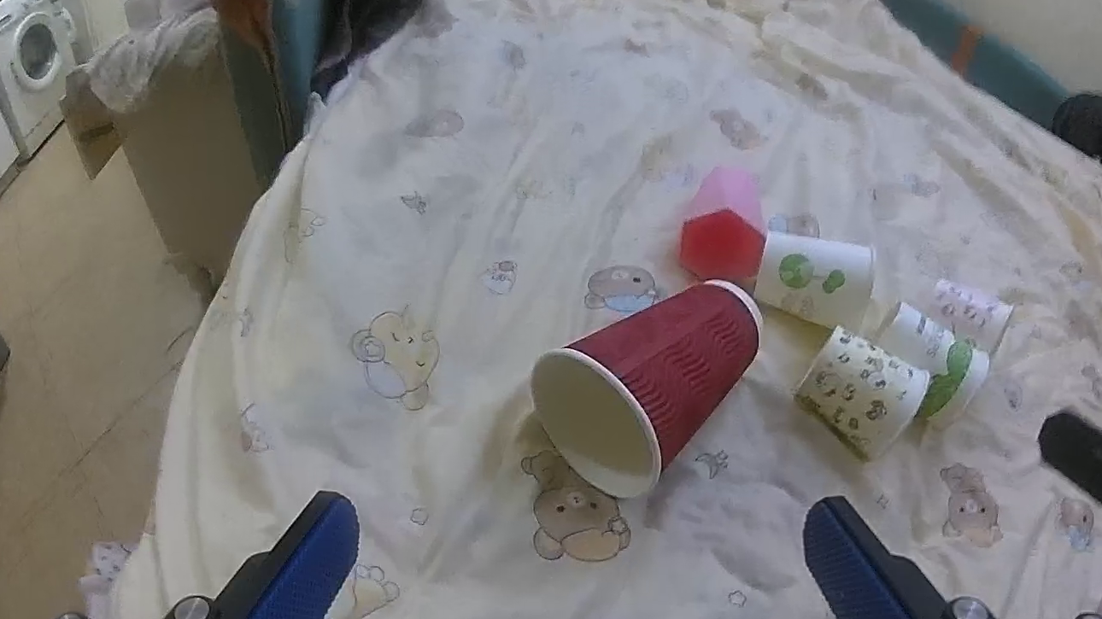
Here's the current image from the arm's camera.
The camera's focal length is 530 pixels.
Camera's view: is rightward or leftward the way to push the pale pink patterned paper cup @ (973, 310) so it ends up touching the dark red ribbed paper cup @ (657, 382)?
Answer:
leftward
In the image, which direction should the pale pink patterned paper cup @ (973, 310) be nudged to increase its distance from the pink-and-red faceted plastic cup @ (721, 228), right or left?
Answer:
right
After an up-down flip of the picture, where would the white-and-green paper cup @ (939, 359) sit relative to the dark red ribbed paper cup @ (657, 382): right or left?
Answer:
right
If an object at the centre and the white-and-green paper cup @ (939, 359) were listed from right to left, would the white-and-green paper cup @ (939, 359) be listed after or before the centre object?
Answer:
before
